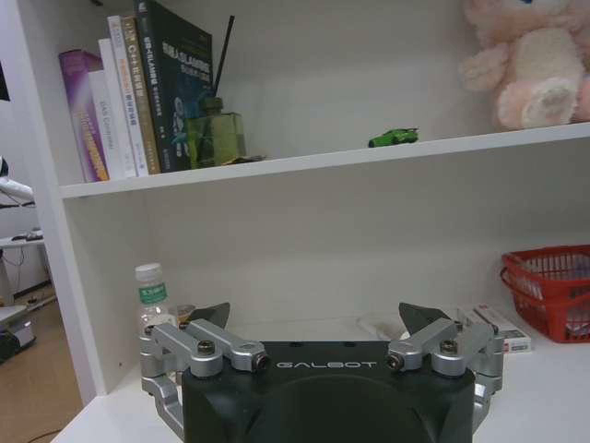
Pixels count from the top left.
| the spot at pixel (53, 319) depth | 3.14 m. |
| camera depth of the spot at pixel (17, 315) | 2.58 m. |
| the spot at pixel (550, 181)-the spot at pixel (41, 310) closer to camera | The spot at pixel (550, 181). |
| the spot at pixel (135, 225) depth | 0.73 m. |
| estimated 3D distance, the spot at pixel (17, 315) to the spot at pixel (41, 310) | 0.99 m. |
| less depth (the spot at pixel (413, 66) vs the spot at pixel (53, 389)) | The spot at pixel (413, 66). |
